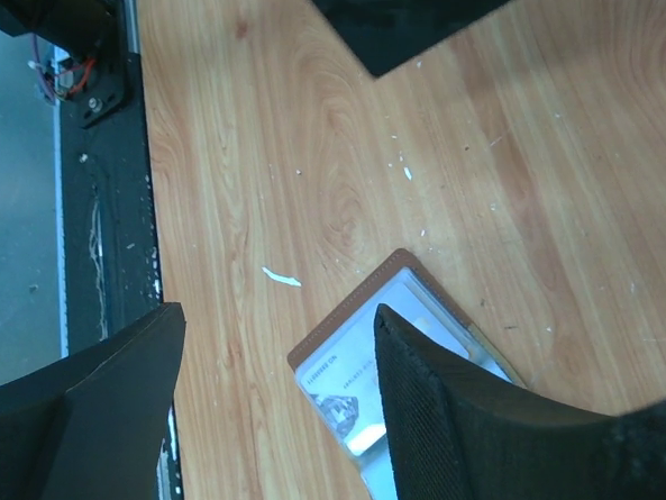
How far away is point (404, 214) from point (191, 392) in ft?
0.650

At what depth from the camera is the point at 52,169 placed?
0.475m

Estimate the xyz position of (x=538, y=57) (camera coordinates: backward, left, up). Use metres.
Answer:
(-0.272, -0.111, 0.105)

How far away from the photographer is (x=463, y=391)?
0.082m

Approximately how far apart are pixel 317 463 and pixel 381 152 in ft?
0.636

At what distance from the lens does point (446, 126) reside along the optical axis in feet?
0.949

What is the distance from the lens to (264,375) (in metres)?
0.316

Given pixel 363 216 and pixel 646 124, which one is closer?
pixel 646 124

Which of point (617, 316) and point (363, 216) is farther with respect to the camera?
point (363, 216)

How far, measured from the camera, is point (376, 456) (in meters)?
0.260

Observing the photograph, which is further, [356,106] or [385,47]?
[356,106]

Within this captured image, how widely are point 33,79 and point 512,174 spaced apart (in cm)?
53.7

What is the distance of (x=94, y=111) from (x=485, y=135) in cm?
36.2

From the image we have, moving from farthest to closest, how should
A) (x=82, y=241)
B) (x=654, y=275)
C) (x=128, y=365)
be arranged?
(x=82, y=241) → (x=654, y=275) → (x=128, y=365)

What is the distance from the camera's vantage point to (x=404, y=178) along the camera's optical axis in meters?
0.296

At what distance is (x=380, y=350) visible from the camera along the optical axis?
0.429 feet

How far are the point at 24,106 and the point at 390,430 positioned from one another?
1.934 feet

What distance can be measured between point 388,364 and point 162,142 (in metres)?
0.348

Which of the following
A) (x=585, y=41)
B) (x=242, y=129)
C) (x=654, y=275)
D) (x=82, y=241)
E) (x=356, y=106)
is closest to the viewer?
(x=654, y=275)

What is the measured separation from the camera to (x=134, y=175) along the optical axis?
1.360 ft

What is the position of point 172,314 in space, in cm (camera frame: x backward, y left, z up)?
(-13.1, 4.5, -1.8)

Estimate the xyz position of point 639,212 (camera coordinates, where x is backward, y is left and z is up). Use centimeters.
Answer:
(-23.7, -14.3, 1.7)

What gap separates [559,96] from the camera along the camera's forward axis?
0.263 meters
